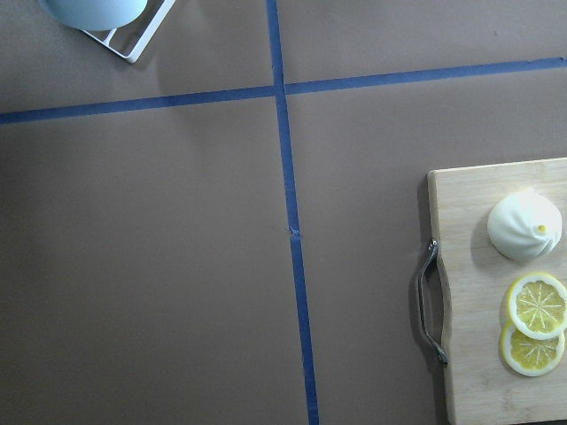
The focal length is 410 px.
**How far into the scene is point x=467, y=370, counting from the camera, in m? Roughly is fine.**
approximately 0.37m

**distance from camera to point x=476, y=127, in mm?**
approximately 383mm

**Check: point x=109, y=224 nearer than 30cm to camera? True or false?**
false

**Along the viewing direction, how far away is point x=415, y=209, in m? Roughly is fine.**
approximately 0.38m

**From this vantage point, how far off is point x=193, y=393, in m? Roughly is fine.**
approximately 0.39m

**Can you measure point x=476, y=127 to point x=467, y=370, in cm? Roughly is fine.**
approximately 22cm

